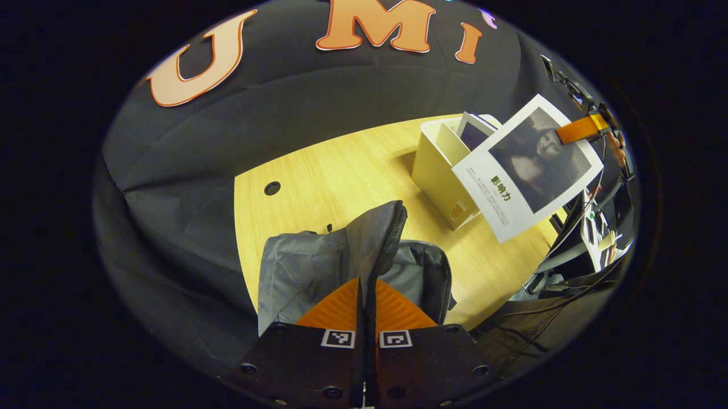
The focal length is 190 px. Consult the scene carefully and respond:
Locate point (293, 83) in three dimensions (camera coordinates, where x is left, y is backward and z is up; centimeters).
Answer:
(19.1, -35.9, 39.0)

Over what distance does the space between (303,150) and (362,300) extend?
0.655 meters

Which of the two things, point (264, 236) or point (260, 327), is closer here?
point (260, 327)

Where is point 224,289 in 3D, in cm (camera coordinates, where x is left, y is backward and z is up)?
(65.7, -58.9, -44.1)

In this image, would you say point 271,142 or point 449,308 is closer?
point 449,308

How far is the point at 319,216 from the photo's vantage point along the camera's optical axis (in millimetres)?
477

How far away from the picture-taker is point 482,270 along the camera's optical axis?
37.4 centimetres

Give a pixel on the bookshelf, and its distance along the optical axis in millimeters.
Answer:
[438, 165], 392 millimeters

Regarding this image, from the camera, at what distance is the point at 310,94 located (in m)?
0.423

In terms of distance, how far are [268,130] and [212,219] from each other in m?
0.562

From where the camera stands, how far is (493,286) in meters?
0.344

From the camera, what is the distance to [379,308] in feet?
0.301

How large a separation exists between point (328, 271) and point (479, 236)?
16.09 inches

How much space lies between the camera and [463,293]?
0.347 metres

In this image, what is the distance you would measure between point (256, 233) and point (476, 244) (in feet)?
2.009

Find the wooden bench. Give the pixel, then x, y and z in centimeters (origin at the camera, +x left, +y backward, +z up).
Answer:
[341,170], at (7.0, -56.7, 13.6)

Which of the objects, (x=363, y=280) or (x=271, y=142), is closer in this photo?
(x=363, y=280)

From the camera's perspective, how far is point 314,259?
0.386 m

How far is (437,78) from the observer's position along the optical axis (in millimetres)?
485
